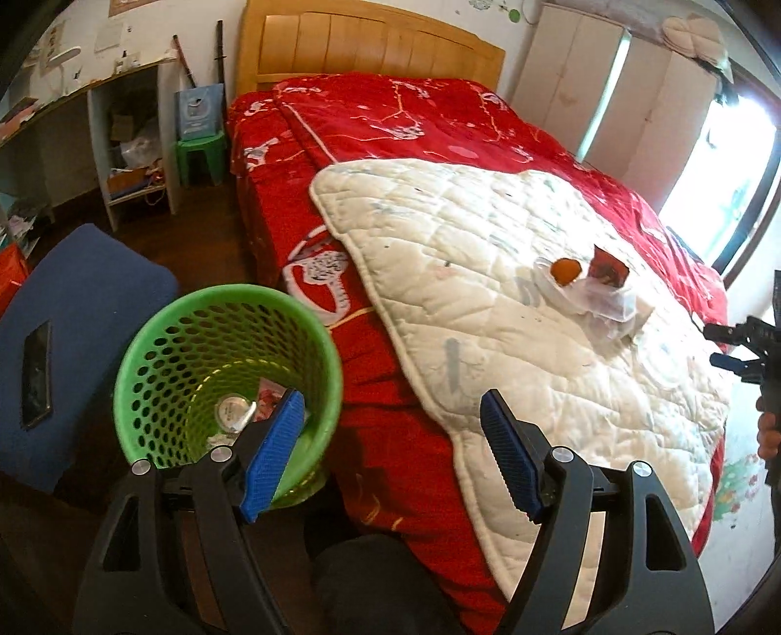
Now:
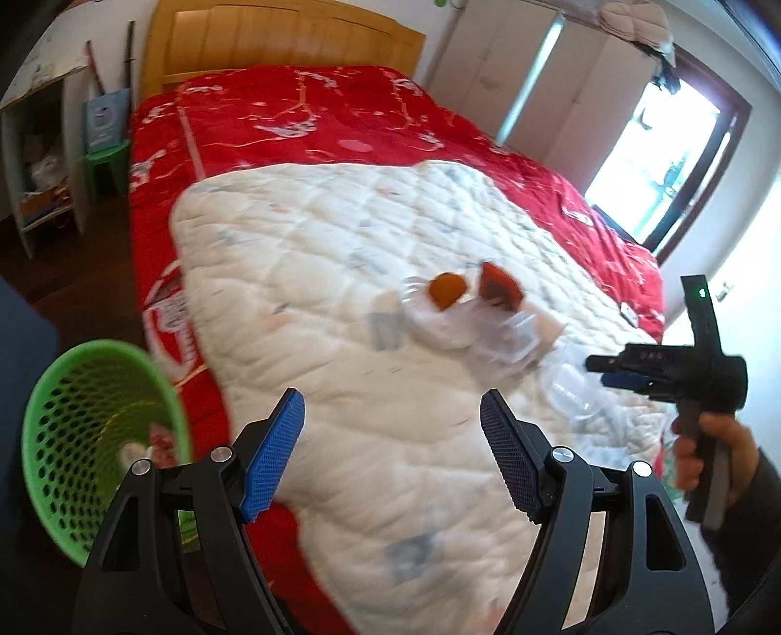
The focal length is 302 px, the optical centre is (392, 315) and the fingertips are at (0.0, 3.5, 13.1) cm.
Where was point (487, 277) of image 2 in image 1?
[598, 260]
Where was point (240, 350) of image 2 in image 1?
[413, 292]
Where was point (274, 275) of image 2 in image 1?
[435, 239]
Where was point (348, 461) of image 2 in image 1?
[513, 380]
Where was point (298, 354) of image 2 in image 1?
[467, 298]
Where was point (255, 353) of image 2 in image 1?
[429, 294]
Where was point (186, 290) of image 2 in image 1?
[344, 247]
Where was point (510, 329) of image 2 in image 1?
[620, 297]
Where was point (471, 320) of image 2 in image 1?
[587, 292]
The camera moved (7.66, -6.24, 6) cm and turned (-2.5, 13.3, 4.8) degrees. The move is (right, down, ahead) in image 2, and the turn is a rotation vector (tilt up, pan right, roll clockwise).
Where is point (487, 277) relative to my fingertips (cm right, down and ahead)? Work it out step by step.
In image 1: (598, 260)
Lens distortion: too large to triangulate
Estimated depth ≈ 28.4 cm
Right of the camera ≈ 9.2 cm
Down from the camera ≈ -3.7 cm
Offset = (right, down, depth) − fingertips = (9.2, -3.7, 28.4) − (0.0, 3.5, 13.1) = (9.2, -7.2, 15.3) cm
Would the fingertips close on that exact spot? no
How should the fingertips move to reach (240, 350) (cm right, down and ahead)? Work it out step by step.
In image 1: (413, 292)
Lens distortion: too large to triangulate
Estimated depth ≈ 22.5 cm
Right of the camera ≈ -12.5 cm
Down from the camera ≈ 2.9 cm
Offset = (right, down, depth) − fingertips = (-12.5, 2.9, 22.5) − (0.0, 3.5, 13.1) = (-12.5, -0.6, 9.4) cm
Would the fingertips close on that exact spot? no
